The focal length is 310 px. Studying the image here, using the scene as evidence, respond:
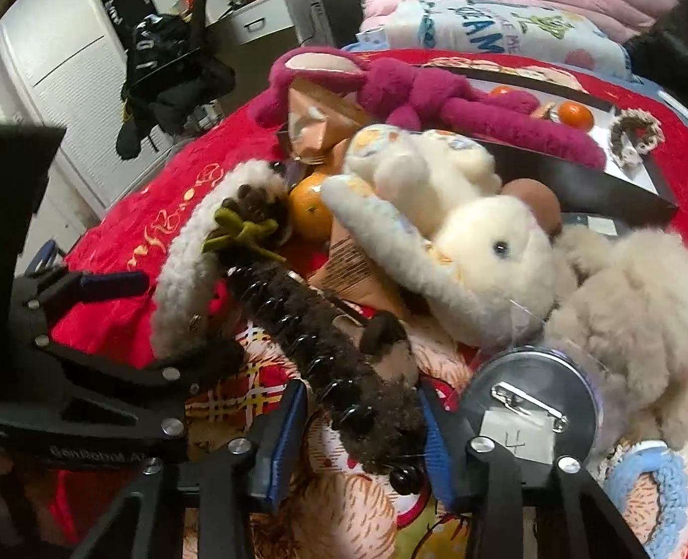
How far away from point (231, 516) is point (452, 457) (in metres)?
0.056

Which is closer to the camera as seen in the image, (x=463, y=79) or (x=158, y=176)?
(x=463, y=79)

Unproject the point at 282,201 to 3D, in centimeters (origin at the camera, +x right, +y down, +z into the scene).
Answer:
(-3.4, -4.3, 16.3)

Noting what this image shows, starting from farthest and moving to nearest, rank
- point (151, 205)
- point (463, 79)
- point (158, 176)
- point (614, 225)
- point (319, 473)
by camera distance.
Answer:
point (158, 176), point (151, 205), point (463, 79), point (614, 225), point (319, 473)

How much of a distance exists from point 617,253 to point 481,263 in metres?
0.055

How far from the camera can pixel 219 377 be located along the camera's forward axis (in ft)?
0.393

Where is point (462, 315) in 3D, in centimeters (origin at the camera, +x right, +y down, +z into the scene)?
(4.1, 1.2, 9.9)

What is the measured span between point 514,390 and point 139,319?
224mm

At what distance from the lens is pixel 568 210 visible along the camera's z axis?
0.163m

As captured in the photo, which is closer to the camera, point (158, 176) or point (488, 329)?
point (488, 329)

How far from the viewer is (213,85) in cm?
101.0

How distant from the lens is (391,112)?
22.0 cm

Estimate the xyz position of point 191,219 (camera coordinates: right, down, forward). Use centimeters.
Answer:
(-7.9, -3.3, 14.3)

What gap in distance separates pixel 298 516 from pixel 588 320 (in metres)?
0.127

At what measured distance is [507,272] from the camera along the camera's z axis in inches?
3.55

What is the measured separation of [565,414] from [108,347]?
10.46 inches

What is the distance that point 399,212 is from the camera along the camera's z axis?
4.03 inches

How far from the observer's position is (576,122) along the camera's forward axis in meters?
0.202

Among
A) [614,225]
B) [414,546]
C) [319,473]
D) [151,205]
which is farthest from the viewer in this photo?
[151,205]

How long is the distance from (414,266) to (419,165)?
3.6cm

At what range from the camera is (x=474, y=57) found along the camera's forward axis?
17.34 inches

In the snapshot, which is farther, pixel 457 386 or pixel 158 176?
pixel 158 176

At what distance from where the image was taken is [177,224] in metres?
0.252
